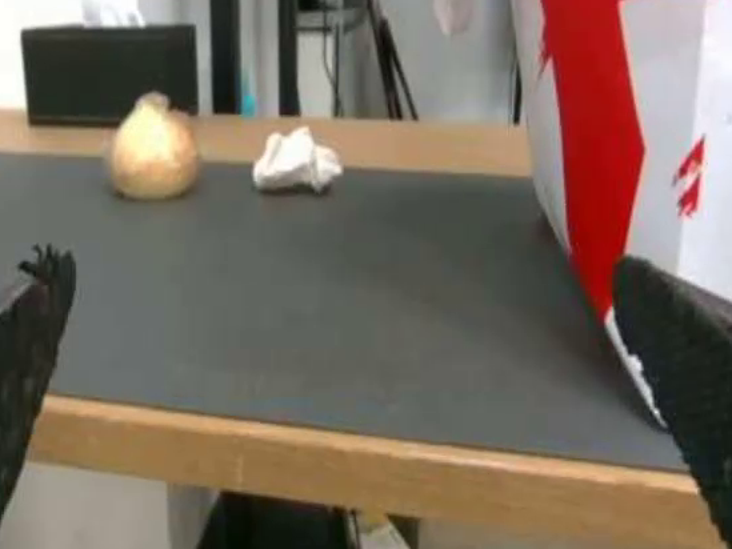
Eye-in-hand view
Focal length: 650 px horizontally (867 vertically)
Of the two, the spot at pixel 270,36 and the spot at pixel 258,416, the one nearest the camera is the spot at pixel 258,416.
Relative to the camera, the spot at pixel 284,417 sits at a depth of 0.272 meters.
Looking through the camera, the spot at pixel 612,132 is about 0.276 meters away.
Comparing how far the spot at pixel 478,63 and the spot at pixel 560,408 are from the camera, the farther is the spot at pixel 478,63.
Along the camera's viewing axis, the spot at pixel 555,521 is 0.252 meters out.
